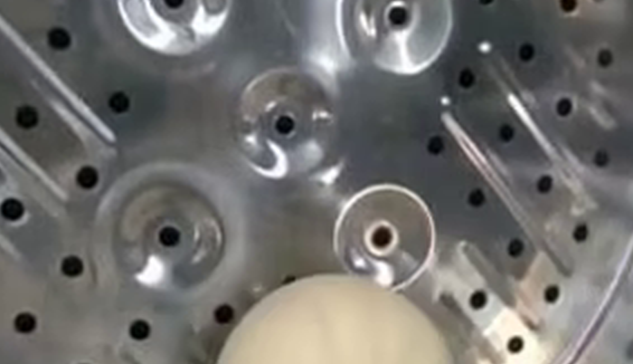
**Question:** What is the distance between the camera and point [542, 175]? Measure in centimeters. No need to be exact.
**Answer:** 27cm

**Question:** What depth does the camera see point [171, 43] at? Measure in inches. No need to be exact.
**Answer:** 9in

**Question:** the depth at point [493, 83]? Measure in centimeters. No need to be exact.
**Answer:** 26cm

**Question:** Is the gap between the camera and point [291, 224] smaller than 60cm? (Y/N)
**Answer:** Y

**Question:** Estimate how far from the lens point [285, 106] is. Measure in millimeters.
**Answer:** 240mm

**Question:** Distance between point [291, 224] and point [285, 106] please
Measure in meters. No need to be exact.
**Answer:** 0.04m

